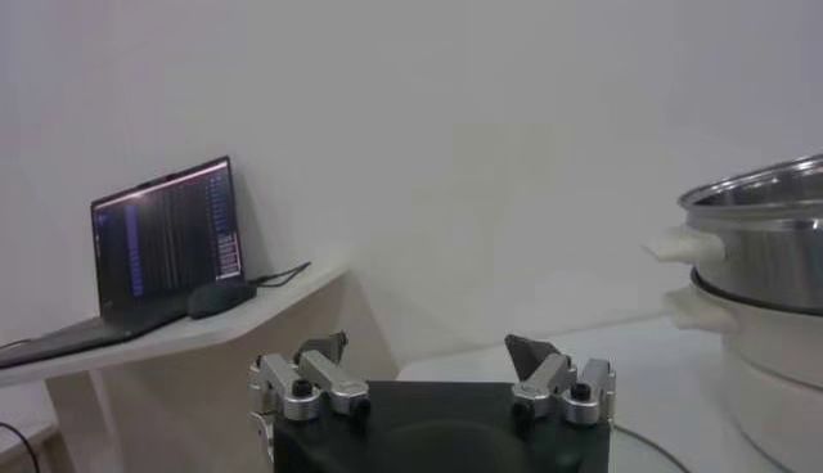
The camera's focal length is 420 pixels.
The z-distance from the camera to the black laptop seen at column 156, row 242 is 33 inches.
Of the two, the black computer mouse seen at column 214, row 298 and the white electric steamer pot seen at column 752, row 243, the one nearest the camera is the white electric steamer pot.
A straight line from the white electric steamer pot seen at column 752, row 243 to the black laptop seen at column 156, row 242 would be 37 inches long.
